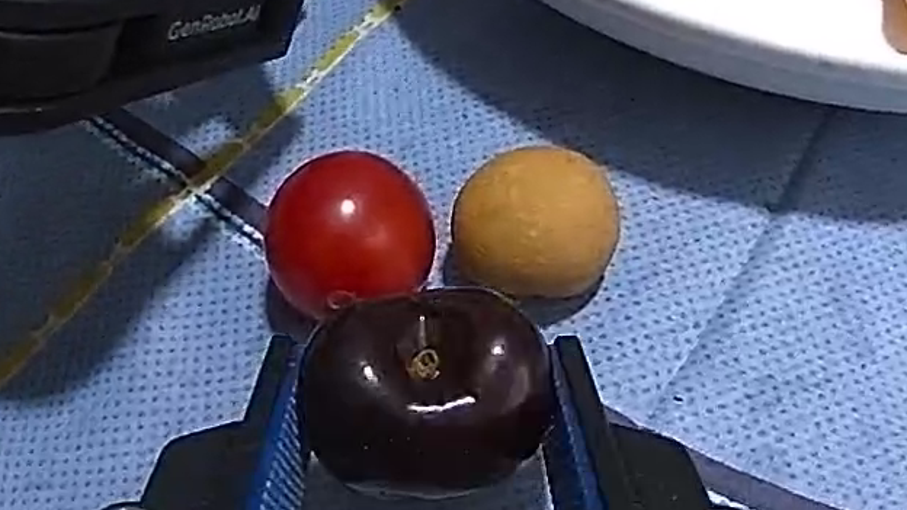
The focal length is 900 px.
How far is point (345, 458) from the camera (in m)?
0.11
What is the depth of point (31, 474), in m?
0.14
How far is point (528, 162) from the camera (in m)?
0.15
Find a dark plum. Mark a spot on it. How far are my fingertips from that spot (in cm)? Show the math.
Where the fingertips would meet: at (436, 384), depth ≈ 12.9 cm
Dark plum: at (428, 406), depth ≈ 10.4 cm
Ahead = object depth - fingertip depth = 10.4 - 12.9 = -2.5 cm
Right of the fingertips ≈ -0.1 cm
Down from the fingertips ≈ -0.4 cm
Distance = √(ahead² + right² + down²) = √((-2.5)² + (-0.1)² + (-0.4)²) = 2.5 cm
